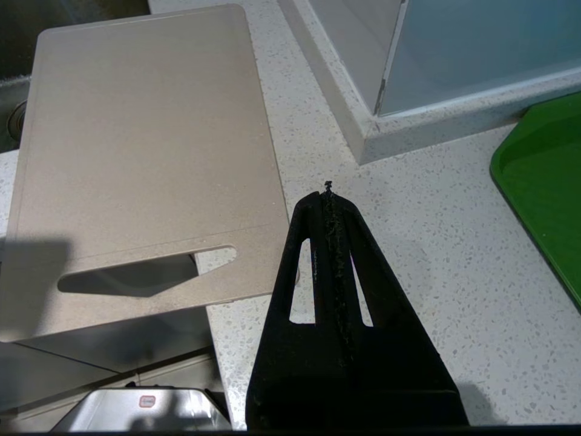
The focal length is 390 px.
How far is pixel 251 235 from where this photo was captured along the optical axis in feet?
1.134

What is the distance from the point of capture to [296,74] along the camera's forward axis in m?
0.438

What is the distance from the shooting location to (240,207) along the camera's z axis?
0.359 m

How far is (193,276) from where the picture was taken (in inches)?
13.36

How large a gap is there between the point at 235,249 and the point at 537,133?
305mm

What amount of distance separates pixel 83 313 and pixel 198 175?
15.7 centimetres

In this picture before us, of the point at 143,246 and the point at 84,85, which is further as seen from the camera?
the point at 84,85

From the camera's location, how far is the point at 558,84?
37.0cm

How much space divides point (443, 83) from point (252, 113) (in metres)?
0.190

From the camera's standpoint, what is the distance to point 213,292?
0.318 meters

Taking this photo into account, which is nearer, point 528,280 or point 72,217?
point 528,280

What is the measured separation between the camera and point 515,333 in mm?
306

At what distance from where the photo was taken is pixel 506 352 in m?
0.300

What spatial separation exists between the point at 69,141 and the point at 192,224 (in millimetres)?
168

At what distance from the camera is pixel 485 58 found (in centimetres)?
32.2

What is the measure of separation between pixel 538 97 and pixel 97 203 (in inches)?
17.08

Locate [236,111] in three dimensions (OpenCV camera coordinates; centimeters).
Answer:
(-5.9, -11.3, 41.2)

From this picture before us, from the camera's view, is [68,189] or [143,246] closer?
[143,246]

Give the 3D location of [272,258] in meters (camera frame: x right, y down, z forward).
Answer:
(-0.017, 0.035, 0.333)

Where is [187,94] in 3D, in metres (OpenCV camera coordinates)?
(-0.113, -0.135, 0.423)

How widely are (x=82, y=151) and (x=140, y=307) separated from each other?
0.182m

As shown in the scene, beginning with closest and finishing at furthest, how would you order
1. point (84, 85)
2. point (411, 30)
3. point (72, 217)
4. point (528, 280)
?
point (411, 30) → point (528, 280) → point (72, 217) → point (84, 85)

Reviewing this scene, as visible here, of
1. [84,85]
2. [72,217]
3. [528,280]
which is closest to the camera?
[528,280]
